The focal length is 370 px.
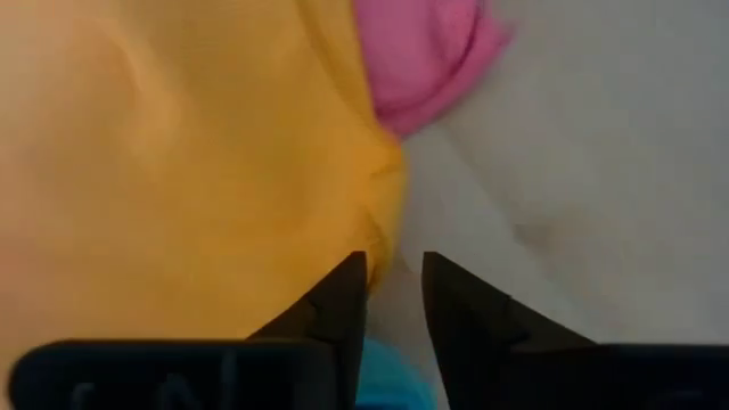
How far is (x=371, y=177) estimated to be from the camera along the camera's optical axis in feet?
0.498

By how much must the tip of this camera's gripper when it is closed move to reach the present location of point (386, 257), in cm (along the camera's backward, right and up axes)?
(-4.4, -0.2, -0.2)

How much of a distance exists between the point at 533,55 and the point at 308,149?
109mm

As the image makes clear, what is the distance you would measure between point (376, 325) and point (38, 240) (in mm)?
153

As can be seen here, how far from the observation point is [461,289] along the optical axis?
0.259ft

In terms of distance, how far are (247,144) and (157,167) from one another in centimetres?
4.1

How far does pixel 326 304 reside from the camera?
0.235ft

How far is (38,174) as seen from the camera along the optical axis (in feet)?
0.533

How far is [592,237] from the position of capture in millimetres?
154

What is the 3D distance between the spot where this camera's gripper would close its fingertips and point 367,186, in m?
0.051

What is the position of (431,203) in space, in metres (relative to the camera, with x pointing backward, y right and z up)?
(-0.159, 0.027, 0.002)

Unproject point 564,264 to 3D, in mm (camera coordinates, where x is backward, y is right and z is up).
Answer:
(-153, 82, -24)

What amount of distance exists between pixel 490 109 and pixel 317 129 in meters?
0.076

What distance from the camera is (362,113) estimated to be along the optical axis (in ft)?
0.506

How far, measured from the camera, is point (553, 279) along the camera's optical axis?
0.152 metres

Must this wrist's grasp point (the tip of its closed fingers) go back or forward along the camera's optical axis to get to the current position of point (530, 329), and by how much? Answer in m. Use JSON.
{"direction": "back", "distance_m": 0.048}

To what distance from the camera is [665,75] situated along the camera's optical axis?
0.161 meters

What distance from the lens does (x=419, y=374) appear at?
5.90 inches

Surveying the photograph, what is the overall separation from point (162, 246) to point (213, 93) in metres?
0.069

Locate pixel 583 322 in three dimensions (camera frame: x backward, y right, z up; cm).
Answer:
(-14.9, 8.8, -4.7)

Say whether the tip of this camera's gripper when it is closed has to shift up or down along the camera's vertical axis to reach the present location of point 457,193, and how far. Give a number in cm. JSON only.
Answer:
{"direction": "up", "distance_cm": 2.6}

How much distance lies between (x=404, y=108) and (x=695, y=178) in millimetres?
127
